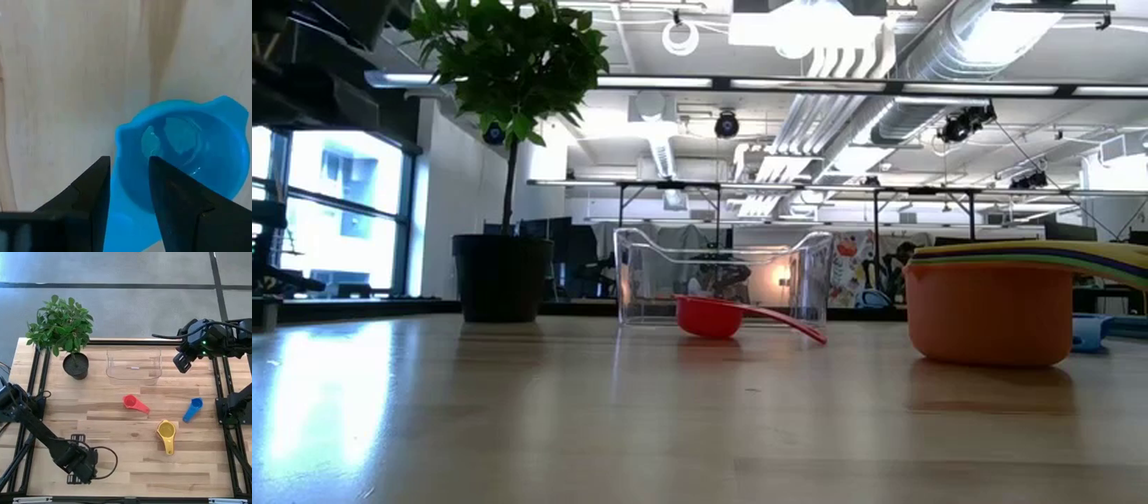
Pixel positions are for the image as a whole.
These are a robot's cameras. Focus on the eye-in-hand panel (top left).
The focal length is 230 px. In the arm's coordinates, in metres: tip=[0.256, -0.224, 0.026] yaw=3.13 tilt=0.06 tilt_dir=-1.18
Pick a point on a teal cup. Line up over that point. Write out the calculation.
Teal cup: at (194, 150)
Going straight down, the gripper lands at: (131, 162)
Gap right in the image: about 0.040 m
Gap up in the image: about -0.004 m
Image right, in the arm's axes = (cos(yaw), sin(yaw)) = (cos(3.13), sin(3.13)) = (-1.000, 0.012)
Image up, in the arm's axes = (-sin(yaw), cos(yaw)) = (-0.012, -1.000)
Move = gap right * image right + gap up * image up = 0.040 * (-1.000, 0.012) + (-0.004) * (-0.012, -1.000) = (-0.040, 0.004) m
New position = tip + move = (0.256, -0.224) + (-0.040, 0.004) = (0.216, -0.220) m
Length of the move = sqrt((-0.040)^2 + 0.004^2) = 0.040 m
Already lined up (within 0.02 m)? 0.040 >= 0.02, so no
